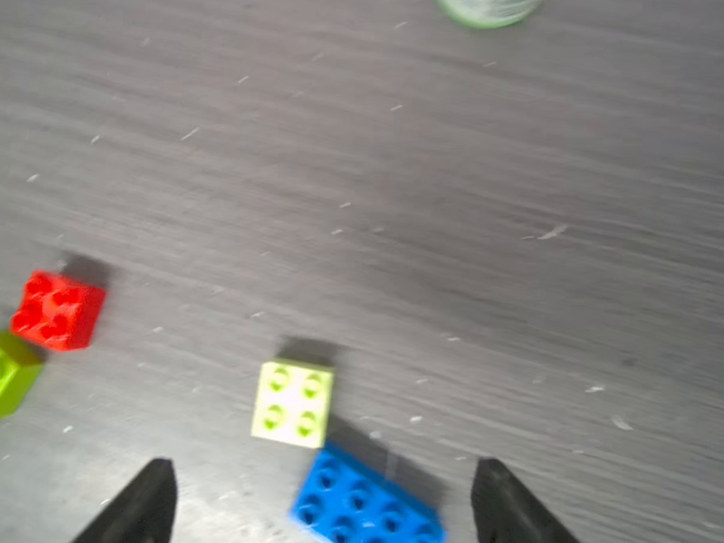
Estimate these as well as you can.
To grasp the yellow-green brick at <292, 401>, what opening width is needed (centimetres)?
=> 3.4 cm.
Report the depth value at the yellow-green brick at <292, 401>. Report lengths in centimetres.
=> 18.7 cm.
